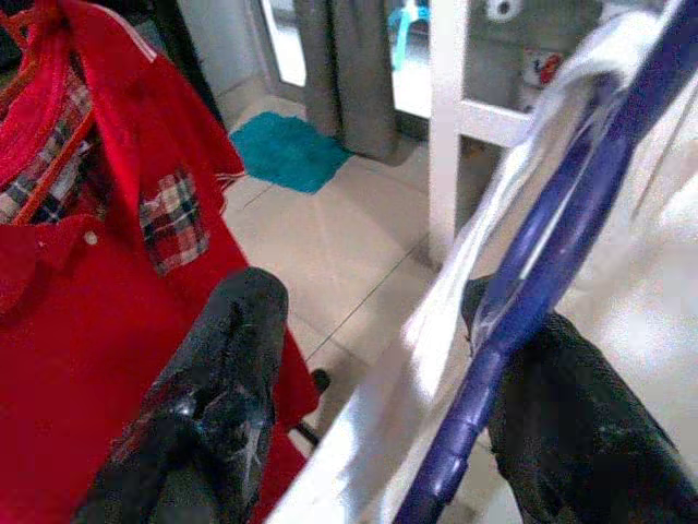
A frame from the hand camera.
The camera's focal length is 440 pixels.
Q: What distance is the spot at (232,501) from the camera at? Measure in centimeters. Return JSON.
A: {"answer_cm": 6.3}
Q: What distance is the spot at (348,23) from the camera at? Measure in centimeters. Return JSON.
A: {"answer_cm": 102.4}
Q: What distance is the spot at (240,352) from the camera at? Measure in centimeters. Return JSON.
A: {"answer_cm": 7.1}
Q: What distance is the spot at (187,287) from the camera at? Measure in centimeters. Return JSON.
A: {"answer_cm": 43.9}
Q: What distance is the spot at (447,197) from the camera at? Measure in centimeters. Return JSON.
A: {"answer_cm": 84.4}
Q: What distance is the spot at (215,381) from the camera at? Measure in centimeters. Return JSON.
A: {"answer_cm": 6.4}
